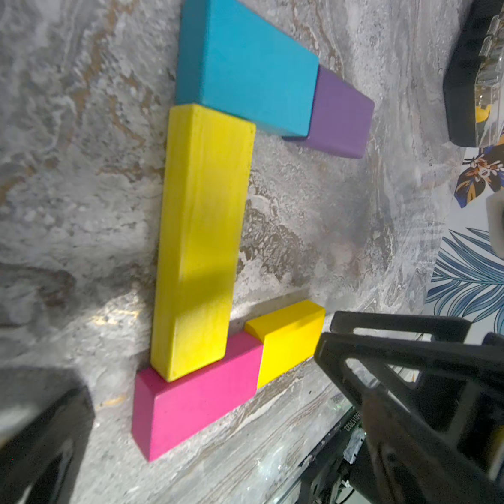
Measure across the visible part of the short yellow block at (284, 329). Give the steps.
Physical size ≈ 3.5 cm
Endpoints: (277, 310), (297, 365)
Size in the image = √((297 − 277)² + (365 − 310)²) = 59 px
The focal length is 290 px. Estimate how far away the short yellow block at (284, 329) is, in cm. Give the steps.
Distance = focal length × physical size / size in the image = 290 × 3.5 / 59 = 17.2 cm
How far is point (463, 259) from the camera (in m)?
0.484
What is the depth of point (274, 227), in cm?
14.8
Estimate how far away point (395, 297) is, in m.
0.345
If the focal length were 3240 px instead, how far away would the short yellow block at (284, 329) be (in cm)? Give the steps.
Distance = focal length × physical size / size in the image = 3240 × 3.5 / 59 = 192.2 cm
